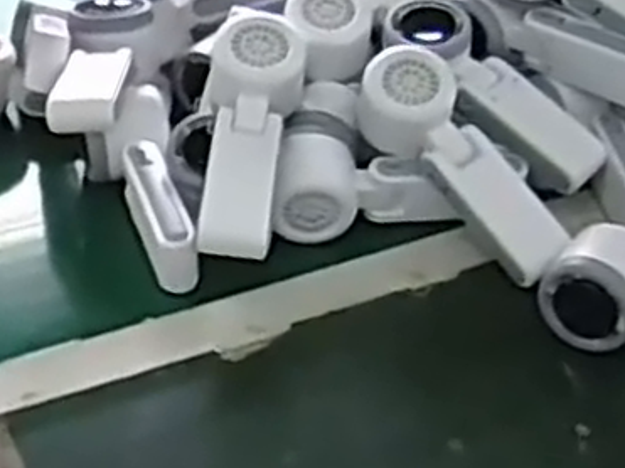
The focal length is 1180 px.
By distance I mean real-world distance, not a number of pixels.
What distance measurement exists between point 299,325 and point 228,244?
0.199 feet

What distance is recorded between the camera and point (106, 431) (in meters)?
0.608

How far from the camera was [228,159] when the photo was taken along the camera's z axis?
0.692m

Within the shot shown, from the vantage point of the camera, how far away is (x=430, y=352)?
2.144 ft

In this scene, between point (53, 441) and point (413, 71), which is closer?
point (53, 441)

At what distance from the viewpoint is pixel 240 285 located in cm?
70.2

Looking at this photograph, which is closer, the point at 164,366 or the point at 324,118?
the point at 164,366

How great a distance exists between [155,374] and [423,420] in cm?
14.5

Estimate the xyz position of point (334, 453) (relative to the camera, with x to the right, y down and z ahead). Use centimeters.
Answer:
(1.1, 11.1, 60.0)

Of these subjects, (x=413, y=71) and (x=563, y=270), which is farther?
(x=413, y=71)

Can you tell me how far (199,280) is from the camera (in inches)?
27.55

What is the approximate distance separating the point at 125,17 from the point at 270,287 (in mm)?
230

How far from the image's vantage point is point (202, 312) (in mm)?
687

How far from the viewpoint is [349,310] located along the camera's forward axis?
68.1 centimetres

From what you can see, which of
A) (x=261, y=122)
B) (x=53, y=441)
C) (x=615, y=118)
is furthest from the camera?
(x=615, y=118)

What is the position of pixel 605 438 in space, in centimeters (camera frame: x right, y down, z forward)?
(15.3, 10.7, 61.2)

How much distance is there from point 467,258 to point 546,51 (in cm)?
16.6

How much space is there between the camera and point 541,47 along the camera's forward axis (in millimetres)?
793

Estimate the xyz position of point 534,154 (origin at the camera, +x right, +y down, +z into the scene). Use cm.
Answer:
(14.2, -5.1, 74.7)

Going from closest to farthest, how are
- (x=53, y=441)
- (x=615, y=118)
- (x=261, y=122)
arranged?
(x=53, y=441), (x=261, y=122), (x=615, y=118)

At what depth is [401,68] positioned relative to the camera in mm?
723

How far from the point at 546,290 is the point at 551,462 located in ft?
0.337

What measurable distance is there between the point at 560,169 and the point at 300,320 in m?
0.200
